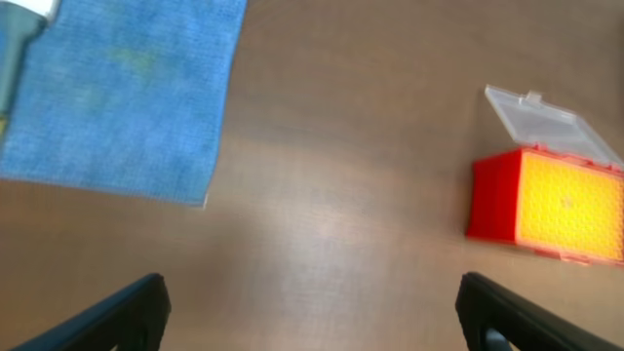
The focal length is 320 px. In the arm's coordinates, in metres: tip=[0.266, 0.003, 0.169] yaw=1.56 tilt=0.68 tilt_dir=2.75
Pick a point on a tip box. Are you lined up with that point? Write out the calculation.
Tip box: at (551, 199)
Going straight down, the gripper lands at: (257, 250)
Error right in the image ≈ 0.247 m
Error up in the image ≈ 0.050 m
Image right, in the arm's axes = (cos(yaw), sin(yaw)) = (cos(1.56), sin(1.56)) = (0.011, 1.000)
Image up, in the arm's axes = (-sin(yaw), cos(yaw)) = (-1.000, 0.011)
Move = error right × image right + error up × image up = 0.247 × (0.011, 1.000) + 0.050 × (-1.000, 0.011) = (-0.047, 0.248) m
Target = tip + move = (0.266, 0.003) + (-0.047, 0.248) = (0.219, 0.251) m
Distance to move = √((-0.047)² + 0.248²) = 0.252 m
Lined up (within 0.02 m)? 0.252 ≥ 0.02, so no
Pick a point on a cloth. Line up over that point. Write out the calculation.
Cloth: at (116, 88)
Going straight down, the gripper lands at: (257, 250)
Error right in the image ≈ -0.122 m
Error up in the image ≈ 0.129 m
Image right, in the arm's axes = (cos(yaw), sin(yaw)) = (cos(1.56), sin(1.56)) = (0.011, 1.000)
Image up, in the arm's axes = (-sin(yaw), cos(yaw)) = (-1.000, 0.011)
Move = error right × image right + error up × image up = -0.122 × (0.011, 1.000) + 0.129 × (-1.000, 0.011) = (-0.130, -0.121) m
Target = tip + move = (0.266, 0.003) + (-0.130, -0.121) = (0.136, -0.118) m
Distance to move = √((-0.130)² + (-0.121)²) = 0.178 m
Lined up before moving (within 0.02 m)? 0.178 ≥ 0.02, so no
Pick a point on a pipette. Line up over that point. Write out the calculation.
Pipette: at (19, 35)
Going straight down, the gripper lands at: (257, 250)
Error right in the image ≈ -0.195 m
Error up in the image ≈ 0.163 m
Image right, in the arm's axes = (cos(yaw), sin(yaw)) = (cos(1.56), sin(1.56)) = (0.011, 1.000)
Image up, in the arm's axes = (-sin(yaw), cos(yaw)) = (-1.000, 0.011)
Move = error right × image right + error up × image up = -0.195 × (0.011, 1.000) + 0.163 × (-1.000, 0.011) = (-0.165, -0.193) m
Target = tip + move = (0.266, 0.003) + (-0.165, -0.193) = (0.101, -0.190) m
Distance to move = √((-0.165)² + (-0.193)²) = 0.254 m
Lined up before moving (within 0.02 m)? 0.254 ≥ 0.02, so no
